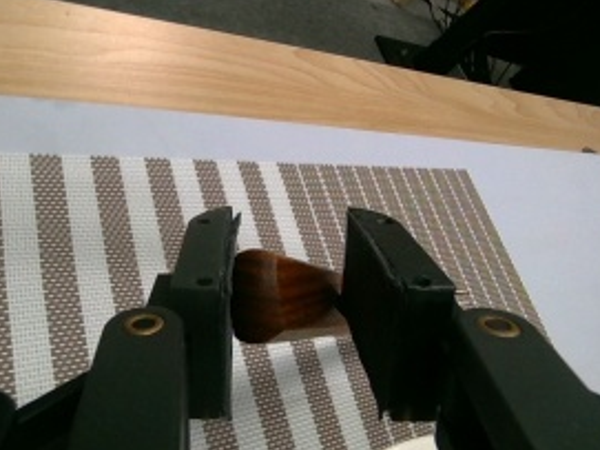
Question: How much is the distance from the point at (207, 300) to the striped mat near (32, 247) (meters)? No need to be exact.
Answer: 0.12

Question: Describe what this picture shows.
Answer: A black two-jaw gripper holds a glossy brown object above a brown and white striped placemat on a white surface with a wood-toned edge.

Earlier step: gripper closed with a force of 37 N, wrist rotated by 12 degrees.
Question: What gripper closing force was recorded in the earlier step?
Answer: 37 N

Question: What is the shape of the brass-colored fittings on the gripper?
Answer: Round, like rings

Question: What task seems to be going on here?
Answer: The gripper seems to be picking up or placing a brown object over a placemat.

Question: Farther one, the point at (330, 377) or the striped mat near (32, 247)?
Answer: point at (330, 377)

